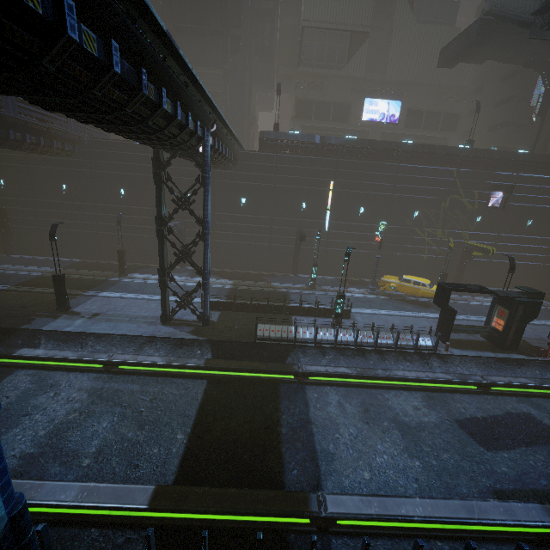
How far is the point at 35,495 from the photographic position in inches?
312

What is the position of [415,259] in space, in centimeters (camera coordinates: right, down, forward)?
(1520, -163, 2975)

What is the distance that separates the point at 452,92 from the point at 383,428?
157 feet

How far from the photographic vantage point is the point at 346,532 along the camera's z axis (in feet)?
26.6

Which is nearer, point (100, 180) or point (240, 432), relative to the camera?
point (240, 432)

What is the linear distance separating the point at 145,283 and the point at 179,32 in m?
32.4

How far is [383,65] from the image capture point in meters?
37.4

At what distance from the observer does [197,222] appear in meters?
15.5

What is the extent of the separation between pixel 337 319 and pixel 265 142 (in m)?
18.7

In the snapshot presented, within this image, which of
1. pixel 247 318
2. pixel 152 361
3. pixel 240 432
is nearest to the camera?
pixel 240 432

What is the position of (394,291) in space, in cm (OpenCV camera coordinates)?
(1160, 163, 2681)

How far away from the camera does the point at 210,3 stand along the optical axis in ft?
107

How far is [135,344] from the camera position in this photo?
15.8 meters

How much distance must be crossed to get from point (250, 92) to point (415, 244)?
1250 inches

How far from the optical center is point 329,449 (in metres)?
10.9

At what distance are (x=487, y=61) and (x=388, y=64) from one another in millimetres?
17811

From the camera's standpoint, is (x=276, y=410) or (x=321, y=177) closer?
(x=276, y=410)

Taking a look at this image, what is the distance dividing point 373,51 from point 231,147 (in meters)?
30.5

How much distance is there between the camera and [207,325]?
17359mm

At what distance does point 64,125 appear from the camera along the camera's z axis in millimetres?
23719

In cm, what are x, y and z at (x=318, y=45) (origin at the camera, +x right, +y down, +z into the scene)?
(587, -3109, 3719)

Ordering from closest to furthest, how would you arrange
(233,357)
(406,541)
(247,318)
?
(406,541)
(233,357)
(247,318)

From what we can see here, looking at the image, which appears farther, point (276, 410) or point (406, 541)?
point (276, 410)
